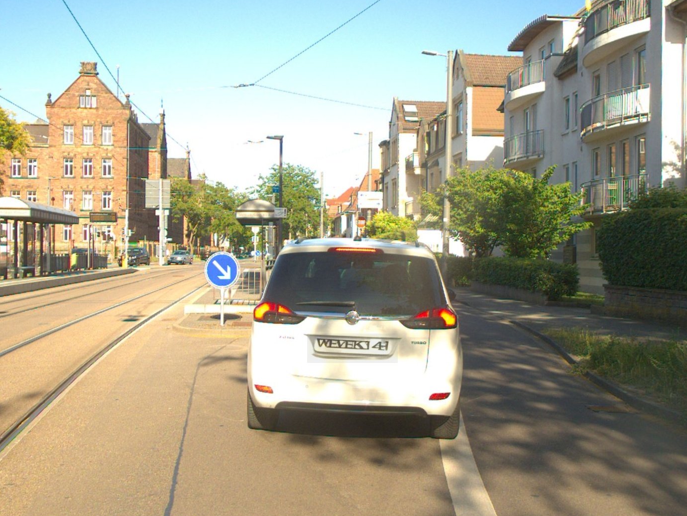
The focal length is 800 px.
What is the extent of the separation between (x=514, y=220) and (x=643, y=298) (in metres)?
11.7

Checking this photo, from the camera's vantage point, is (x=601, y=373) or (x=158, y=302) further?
(x=158, y=302)

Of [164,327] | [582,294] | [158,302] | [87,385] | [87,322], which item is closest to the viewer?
[87,385]

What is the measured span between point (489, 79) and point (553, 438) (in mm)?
45860

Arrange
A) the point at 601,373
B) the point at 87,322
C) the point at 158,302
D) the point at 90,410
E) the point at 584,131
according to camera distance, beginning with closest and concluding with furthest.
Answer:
the point at 90,410, the point at 601,373, the point at 87,322, the point at 158,302, the point at 584,131

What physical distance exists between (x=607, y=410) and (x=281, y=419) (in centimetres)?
397

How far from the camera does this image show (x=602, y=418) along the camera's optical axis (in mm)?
7963

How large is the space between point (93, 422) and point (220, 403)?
53.4 inches

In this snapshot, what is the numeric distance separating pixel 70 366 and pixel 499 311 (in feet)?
44.6

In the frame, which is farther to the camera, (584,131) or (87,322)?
(584,131)

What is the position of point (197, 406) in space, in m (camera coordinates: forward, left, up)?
(7.87, 1.43, -1.39)

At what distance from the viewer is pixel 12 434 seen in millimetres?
6742

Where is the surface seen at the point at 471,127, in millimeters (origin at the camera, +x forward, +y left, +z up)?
(50152, -7966, 7728)

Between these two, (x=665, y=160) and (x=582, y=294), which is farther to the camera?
(x=582, y=294)

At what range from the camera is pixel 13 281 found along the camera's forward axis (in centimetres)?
3064

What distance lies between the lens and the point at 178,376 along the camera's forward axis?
385 inches

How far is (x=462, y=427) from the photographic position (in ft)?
21.5

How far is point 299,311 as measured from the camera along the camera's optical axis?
631 centimetres

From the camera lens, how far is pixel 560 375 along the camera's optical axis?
10866mm

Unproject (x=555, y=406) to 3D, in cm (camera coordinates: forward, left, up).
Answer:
(860, -224, -149)

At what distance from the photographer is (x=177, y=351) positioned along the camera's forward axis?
39.8 ft

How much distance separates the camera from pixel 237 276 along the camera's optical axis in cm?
1500

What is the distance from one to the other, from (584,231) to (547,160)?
4978mm
